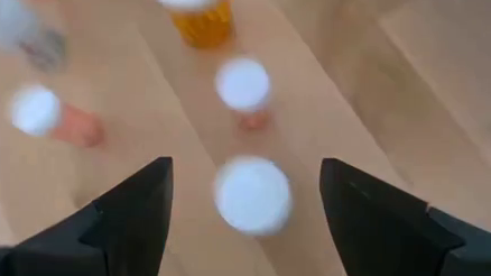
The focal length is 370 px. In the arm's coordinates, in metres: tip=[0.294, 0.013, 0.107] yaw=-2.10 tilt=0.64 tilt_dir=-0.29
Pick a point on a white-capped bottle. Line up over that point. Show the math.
White-capped bottle: at (252, 195)
Where the gripper would land: (259, 187)
Error right in the image ≈ -0.002 m
Error up in the image ≈ -0.004 m
Image right, in the arm's axes = (cos(yaw), sin(yaw)) = (cos(-2.10), sin(-2.10)) = (-0.505, -0.863)
Image up, in the arm's axes = (-sin(yaw), cos(yaw)) = (0.863, -0.505)
Move = error right · image right + error up · image up = -0.002 · (-0.505, -0.863) + (-0.004) · (0.863, -0.505) = (-0.002, 0.004) m
Goal = tip + move = (0.294, 0.013) + (-0.002, 0.004) = (0.292, 0.017) m
Distance to move = √((-0.002)² + 0.004²) = 0.004 m
Lined up to begin with (within 0.02 m)? 0.004 < 0.02, so yes
